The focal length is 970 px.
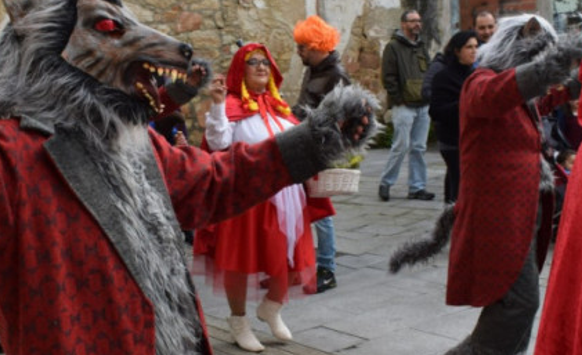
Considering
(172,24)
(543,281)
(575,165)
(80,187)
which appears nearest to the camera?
(80,187)

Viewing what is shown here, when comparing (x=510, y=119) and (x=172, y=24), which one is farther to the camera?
(x=172, y=24)

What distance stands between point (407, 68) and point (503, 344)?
250 inches

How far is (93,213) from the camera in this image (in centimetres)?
228

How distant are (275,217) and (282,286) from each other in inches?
17.4

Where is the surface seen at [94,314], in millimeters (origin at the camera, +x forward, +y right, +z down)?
(2252, -460, 321)

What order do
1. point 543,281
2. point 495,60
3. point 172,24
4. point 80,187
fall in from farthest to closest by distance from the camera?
1. point 172,24
2. point 543,281
3. point 495,60
4. point 80,187

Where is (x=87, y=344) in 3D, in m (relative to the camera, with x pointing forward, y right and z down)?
(2.24, -0.47, 0.39)

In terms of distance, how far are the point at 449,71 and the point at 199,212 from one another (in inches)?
169

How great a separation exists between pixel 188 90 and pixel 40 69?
2.74 ft

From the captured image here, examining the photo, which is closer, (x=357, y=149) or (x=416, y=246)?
(x=357, y=149)

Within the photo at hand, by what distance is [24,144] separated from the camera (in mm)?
2284

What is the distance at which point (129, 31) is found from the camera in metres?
2.47

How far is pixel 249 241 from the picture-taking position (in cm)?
595

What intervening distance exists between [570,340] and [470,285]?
134cm

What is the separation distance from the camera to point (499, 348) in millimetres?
4785

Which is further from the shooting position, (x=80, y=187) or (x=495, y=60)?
(x=495, y=60)

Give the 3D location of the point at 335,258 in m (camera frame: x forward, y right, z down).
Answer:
(8.25, 0.37, 0.69)

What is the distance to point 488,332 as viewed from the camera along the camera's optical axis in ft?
15.7

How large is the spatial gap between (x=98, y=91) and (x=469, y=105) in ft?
8.51

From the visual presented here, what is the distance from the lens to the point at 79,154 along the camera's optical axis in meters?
2.35

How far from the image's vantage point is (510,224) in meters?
4.68

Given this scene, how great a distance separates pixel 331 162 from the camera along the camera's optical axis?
8.67 feet
